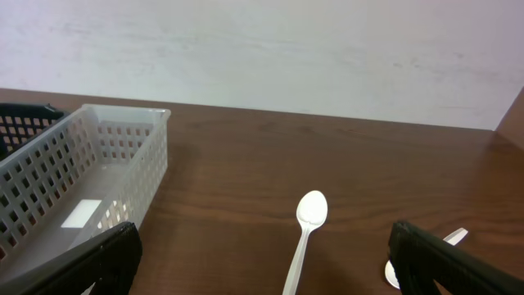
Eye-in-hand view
If you're looking at the white spoon @ x=459, y=233 in the image and want to look at the white plastic utensil handle @ x=295, y=269 next, which way do you shift your gaze, left or right? left
To move the view from the white spoon @ x=459, y=233 over to the white plastic utensil handle @ x=295, y=269, should the frame pan right or left? left
